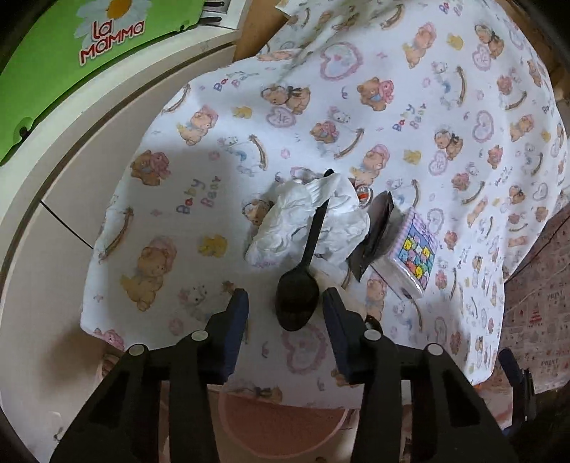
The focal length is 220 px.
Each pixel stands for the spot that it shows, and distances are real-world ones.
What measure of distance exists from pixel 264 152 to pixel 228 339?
15.3cm

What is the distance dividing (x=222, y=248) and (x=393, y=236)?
0.137 metres

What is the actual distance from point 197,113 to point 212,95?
24 millimetres

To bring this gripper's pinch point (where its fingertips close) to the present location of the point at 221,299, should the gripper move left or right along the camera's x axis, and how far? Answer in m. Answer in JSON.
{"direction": "left", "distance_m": 0.037}

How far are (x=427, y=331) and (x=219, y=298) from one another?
19.9 cm

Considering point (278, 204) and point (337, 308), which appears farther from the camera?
point (278, 204)

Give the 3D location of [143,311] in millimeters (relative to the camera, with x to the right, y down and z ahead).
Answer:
(-83, 44, 105)

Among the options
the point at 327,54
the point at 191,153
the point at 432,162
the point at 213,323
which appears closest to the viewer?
the point at 213,323

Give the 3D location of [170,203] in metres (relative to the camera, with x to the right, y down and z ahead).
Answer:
(-0.078, -0.024, 0.135)

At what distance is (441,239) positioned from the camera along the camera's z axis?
0.220 metres

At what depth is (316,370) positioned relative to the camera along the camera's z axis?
0.414 ft

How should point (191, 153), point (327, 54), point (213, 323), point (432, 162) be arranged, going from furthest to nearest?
point (432, 162), point (191, 153), point (327, 54), point (213, 323)

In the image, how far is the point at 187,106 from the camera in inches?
6.24

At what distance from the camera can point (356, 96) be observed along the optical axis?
136 millimetres

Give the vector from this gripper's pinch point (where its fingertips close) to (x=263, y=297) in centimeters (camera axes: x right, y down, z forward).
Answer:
(-1.2, 0.3, 0.4)

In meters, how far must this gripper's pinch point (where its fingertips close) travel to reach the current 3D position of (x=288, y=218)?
0.047

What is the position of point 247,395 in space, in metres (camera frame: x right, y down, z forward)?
(-0.023, 0.098, 0.109)

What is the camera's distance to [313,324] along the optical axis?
5.47 inches

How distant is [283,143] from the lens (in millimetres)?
185

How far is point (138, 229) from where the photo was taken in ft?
0.394

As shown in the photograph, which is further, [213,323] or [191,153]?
[191,153]

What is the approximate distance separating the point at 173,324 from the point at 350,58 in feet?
0.674

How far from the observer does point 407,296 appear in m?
0.164

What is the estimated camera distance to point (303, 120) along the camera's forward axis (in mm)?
164

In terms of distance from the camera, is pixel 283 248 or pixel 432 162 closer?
pixel 283 248

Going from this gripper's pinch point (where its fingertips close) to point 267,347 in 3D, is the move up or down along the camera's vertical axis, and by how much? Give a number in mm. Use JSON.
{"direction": "down", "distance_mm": 33}

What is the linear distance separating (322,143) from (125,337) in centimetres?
21.1
